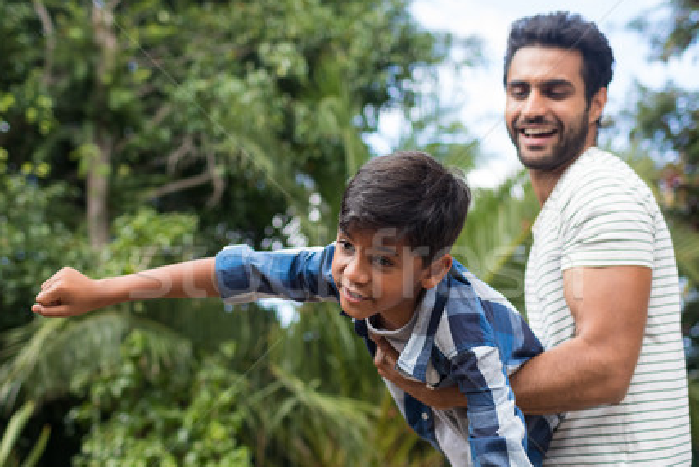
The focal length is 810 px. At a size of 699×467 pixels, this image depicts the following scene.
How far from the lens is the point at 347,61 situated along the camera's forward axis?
622 centimetres

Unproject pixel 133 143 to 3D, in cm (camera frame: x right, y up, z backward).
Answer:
(-180, 75, -679)

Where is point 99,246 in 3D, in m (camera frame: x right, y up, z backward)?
(-1.90, -0.10, -6.15)

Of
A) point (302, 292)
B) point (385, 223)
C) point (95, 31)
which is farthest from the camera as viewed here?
point (95, 31)

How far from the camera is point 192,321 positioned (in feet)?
14.3

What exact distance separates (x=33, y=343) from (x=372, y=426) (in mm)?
1946

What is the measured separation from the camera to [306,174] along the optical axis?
16.4ft

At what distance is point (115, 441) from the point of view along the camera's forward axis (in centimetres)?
478

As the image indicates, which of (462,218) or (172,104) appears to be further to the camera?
(172,104)

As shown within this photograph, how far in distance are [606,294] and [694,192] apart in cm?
584

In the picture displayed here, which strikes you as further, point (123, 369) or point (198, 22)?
point (198, 22)

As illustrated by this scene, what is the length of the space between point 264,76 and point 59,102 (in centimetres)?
185

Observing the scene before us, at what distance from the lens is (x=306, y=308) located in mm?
4426

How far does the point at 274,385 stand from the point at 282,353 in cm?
32

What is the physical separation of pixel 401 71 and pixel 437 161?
536 centimetres

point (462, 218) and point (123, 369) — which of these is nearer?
point (462, 218)

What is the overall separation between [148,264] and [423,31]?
3.57 metres

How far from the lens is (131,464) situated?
15.3 ft

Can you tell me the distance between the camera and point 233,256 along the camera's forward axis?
4.17 ft

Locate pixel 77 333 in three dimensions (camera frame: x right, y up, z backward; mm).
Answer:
(-1426, -524, -4231)

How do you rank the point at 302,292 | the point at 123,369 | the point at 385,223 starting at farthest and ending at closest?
1. the point at 123,369
2. the point at 302,292
3. the point at 385,223

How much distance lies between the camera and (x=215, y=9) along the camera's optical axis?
25.5ft

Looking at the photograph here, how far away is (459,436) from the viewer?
1.23 meters
